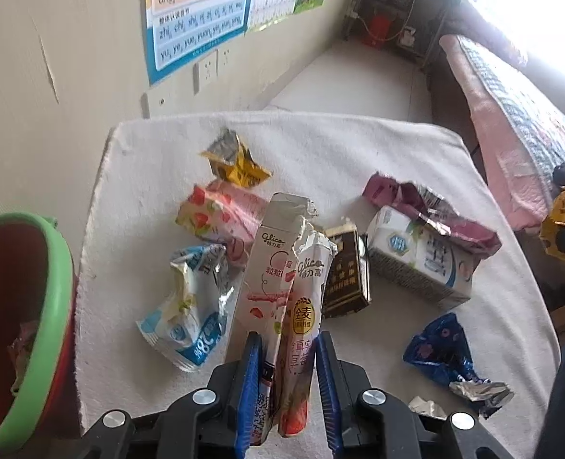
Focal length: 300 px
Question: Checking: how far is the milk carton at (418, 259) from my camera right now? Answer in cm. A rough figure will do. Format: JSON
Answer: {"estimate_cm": 24}

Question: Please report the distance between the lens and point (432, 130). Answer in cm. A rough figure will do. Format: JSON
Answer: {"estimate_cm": 43}

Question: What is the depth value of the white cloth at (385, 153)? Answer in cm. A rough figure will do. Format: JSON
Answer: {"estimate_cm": 37}

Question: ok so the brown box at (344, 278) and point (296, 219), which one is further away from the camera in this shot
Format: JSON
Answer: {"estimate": "brown box at (344, 278)"}

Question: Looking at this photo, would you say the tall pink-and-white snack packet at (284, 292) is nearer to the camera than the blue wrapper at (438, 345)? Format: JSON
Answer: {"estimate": true}

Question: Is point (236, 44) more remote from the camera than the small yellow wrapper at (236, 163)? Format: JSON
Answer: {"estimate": true}

